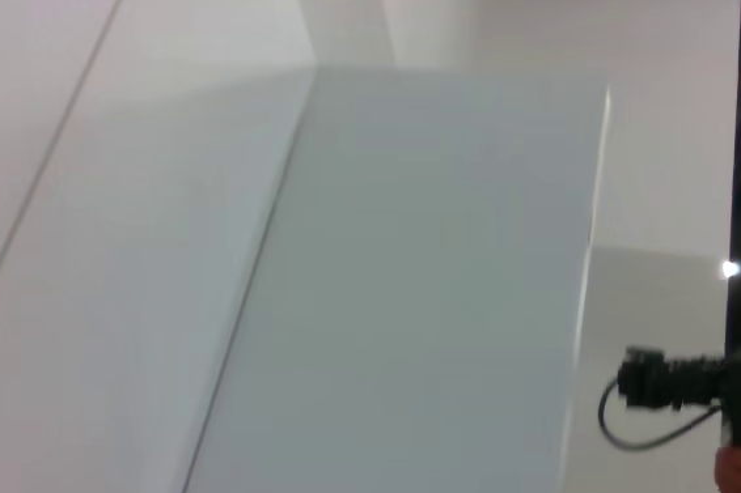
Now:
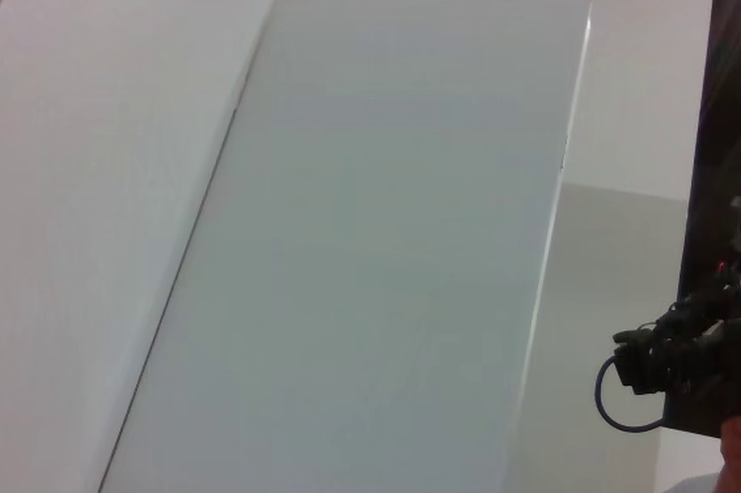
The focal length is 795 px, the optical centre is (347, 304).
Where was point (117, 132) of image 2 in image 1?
[168, 235]
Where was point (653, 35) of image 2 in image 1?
[680, 99]
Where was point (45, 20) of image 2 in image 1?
[102, 143]
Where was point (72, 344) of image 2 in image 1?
[131, 433]
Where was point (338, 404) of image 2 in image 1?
[384, 480]
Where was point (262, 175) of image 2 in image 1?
[303, 262]
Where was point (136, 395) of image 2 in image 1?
[191, 478]
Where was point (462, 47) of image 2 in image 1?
[487, 132]
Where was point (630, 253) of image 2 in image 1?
[674, 311]
